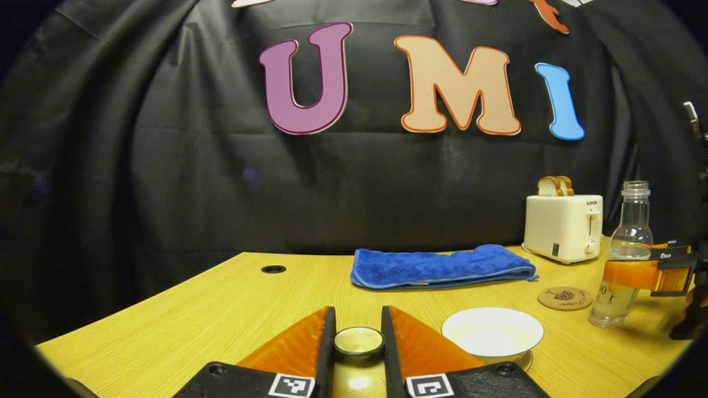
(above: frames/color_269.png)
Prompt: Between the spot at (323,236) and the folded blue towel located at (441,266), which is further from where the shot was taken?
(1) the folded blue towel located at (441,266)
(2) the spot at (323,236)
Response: 2

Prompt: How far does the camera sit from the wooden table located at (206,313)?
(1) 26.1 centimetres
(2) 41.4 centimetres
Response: 1

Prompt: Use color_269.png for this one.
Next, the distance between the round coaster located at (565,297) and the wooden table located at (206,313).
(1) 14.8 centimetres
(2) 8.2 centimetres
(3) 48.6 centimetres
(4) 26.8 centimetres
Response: 3

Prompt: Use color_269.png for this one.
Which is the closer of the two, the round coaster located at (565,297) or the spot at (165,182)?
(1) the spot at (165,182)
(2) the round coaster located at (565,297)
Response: 2

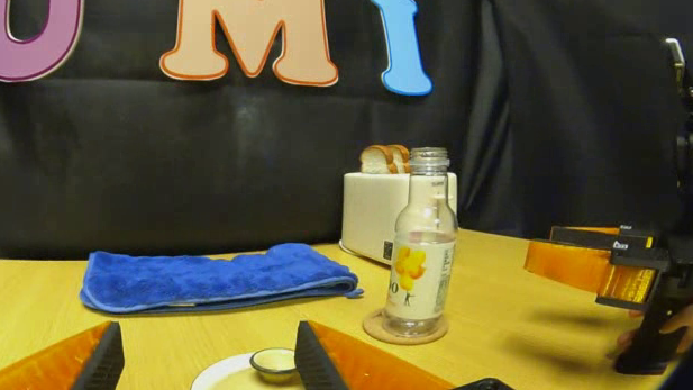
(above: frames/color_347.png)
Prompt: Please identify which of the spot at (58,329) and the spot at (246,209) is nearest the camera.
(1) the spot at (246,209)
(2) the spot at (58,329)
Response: 2

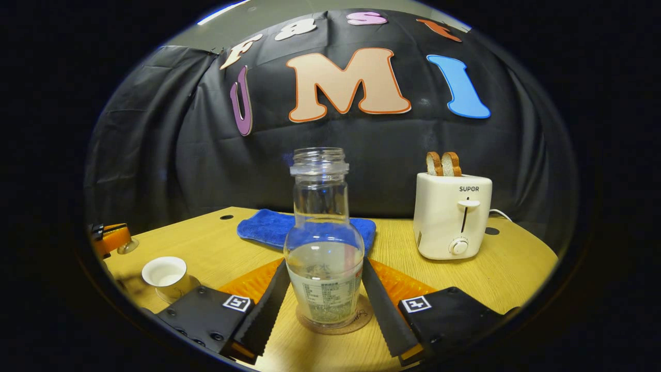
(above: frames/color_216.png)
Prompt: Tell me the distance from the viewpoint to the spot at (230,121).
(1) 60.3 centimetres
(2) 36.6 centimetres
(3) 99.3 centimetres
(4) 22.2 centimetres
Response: 1

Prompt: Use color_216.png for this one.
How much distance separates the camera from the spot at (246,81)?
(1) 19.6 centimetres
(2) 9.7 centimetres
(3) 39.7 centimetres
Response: 3

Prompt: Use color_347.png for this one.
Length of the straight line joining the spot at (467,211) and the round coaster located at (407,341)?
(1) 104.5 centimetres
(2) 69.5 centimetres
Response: 2

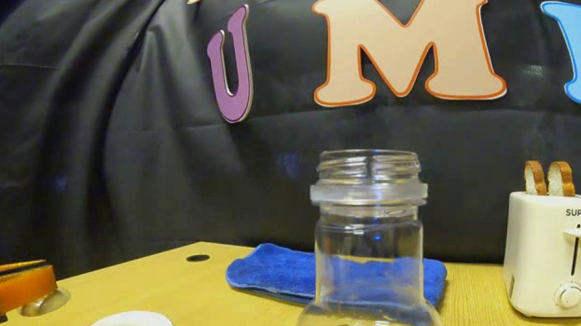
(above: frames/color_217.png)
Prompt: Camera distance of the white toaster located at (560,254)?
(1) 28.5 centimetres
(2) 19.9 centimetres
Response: 2

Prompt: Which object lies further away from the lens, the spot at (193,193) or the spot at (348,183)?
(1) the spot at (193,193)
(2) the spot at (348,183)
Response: 1

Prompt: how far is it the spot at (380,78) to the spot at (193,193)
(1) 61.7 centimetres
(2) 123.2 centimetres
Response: 1

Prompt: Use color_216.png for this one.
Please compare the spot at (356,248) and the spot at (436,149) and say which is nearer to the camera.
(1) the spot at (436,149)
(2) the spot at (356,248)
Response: 2

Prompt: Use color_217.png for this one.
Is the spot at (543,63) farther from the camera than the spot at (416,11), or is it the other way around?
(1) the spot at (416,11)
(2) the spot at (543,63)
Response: 1

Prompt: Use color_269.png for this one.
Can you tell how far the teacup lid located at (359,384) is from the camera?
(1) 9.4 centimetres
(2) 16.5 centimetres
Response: 1

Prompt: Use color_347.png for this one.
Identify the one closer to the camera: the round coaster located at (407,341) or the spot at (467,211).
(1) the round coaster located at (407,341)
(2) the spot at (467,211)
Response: 1

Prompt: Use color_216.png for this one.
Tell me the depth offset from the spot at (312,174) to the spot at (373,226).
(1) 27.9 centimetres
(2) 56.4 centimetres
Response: 1

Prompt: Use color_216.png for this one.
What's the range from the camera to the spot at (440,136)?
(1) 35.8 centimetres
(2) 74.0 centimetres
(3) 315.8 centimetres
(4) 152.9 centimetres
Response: 1

